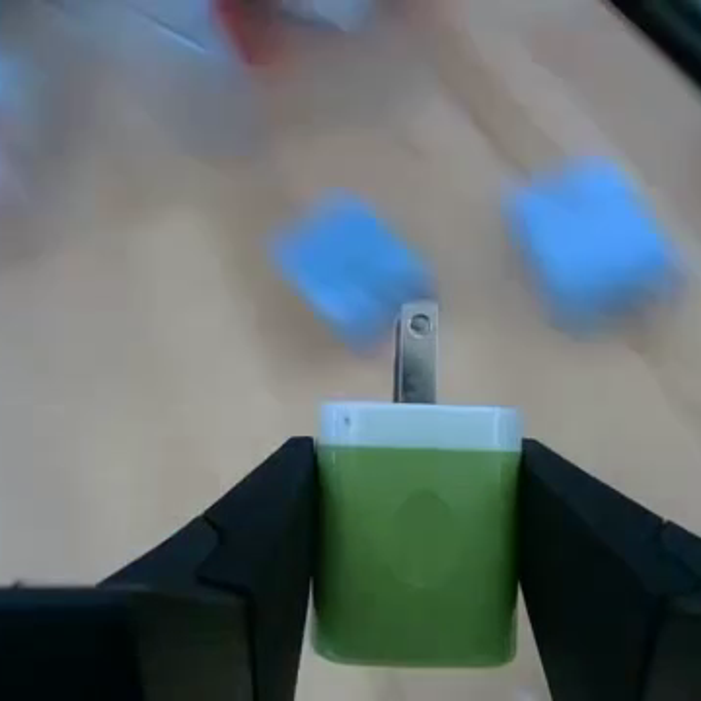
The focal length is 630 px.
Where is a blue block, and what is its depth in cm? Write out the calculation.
Position in the image: (347, 263)
Endpoints: (310, 306), (393, 229)
Apparent size = sqrt((393 - 310)^2 + (306 - 229)^2) = 113 px
Real size: about 4.8 cm
Distance from the camera = focal length * real size / apparent size = 630 * 4.8 / 113 = 26.8 cm
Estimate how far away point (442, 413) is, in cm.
9.4
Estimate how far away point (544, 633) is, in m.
0.084
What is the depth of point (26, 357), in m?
0.323
